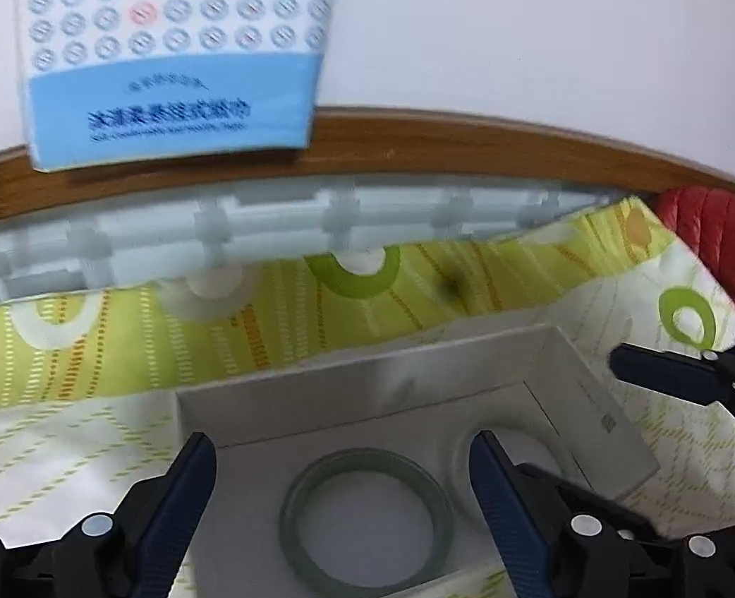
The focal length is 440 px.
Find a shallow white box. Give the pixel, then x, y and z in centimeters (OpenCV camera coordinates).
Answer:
(272,404), at (-3.9, 4.3, 17.2)

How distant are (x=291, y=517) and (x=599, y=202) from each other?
0.381 m

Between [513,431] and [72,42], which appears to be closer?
[72,42]

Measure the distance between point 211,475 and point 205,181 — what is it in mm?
193

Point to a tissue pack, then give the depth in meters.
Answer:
(180, 2), 0.142 meters

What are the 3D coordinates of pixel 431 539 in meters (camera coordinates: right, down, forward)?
(0.028, 0.099, 0.158)

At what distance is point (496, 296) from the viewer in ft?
0.937

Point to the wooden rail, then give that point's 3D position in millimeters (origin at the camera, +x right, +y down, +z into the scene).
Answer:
(413, 129), at (31, -110, 266)

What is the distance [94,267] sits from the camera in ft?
0.955

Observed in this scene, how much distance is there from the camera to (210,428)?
169 millimetres

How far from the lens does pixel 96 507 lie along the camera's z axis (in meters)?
0.144

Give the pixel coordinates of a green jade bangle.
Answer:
[367, 528]

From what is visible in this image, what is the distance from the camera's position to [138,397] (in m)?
0.195

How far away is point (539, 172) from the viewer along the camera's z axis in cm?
31.4

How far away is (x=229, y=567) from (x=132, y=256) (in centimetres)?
24.5

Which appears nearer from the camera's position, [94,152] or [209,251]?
[94,152]

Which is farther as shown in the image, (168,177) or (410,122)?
(410,122)

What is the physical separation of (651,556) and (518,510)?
3.5cm

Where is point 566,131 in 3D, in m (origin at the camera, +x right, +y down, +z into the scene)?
(0.169, -0.143, 0.320)

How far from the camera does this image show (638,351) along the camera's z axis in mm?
161

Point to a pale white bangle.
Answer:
(537,436)

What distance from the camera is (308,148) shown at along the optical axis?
25.0 centimetres
